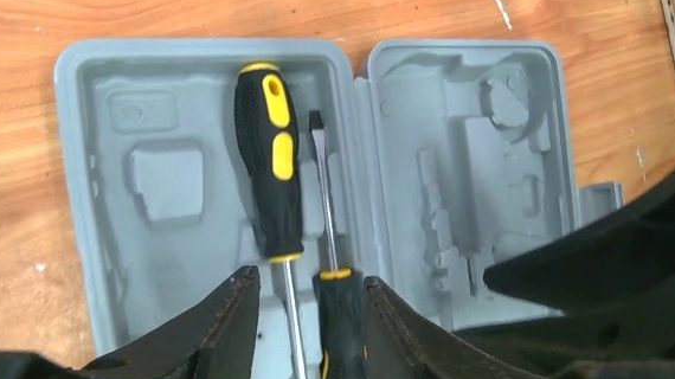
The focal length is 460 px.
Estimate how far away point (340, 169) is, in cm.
20.8
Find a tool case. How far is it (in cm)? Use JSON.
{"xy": [450, 155], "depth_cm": 24.0}
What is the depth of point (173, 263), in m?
0.197
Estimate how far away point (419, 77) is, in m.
0.239
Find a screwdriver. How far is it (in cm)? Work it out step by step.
Pixel: (336, 283)
Opposite edges: (313, 286), (362, 282)
Span in pixels = √((362 − 313)² + (286 − 282)²) = 49 px
Actual span ≈ 2.2 cm
Depth = focal length × actual span ÷ span in pixels = 460 × 2.2 ÷ 49 = 20.7 cm
